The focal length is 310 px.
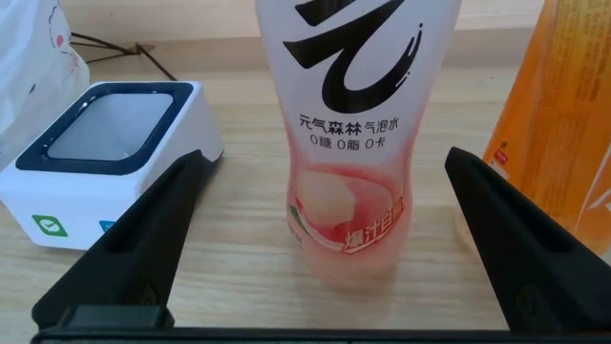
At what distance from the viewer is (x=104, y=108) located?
218 millimetres

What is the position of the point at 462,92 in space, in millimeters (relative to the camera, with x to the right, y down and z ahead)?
(161, -80, 312)

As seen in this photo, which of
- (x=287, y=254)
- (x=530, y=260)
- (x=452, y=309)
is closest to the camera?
(x=530, y=260)

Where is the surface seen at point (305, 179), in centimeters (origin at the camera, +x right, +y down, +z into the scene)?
(0.1, 0.3, 12.7)

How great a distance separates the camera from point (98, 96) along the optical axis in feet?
0.752

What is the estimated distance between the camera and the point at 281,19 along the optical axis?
8.6 centimetres

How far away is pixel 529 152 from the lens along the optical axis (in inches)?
5.23

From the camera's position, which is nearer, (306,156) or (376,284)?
(306,156)

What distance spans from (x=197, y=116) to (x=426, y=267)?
17.7 cm

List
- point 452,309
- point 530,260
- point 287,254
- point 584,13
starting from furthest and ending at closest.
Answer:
point 287,254
point 452,309
point 584,13
point 530,260

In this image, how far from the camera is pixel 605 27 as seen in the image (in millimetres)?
99

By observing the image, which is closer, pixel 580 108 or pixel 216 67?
pixel 580 108

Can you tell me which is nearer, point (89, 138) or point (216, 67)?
point (89, 138)

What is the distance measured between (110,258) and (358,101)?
0.256 feet

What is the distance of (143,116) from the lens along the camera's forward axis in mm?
207

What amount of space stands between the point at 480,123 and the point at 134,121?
0.276 meters

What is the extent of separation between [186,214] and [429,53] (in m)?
0.089

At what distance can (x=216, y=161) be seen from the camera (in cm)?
25.7

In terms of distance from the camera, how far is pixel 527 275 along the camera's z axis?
0.077m

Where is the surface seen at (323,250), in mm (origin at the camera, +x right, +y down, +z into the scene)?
(9, 37, 145)

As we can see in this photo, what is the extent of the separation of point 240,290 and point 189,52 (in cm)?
40.9

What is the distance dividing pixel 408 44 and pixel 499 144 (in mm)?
99

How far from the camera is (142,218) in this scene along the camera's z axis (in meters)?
0.084
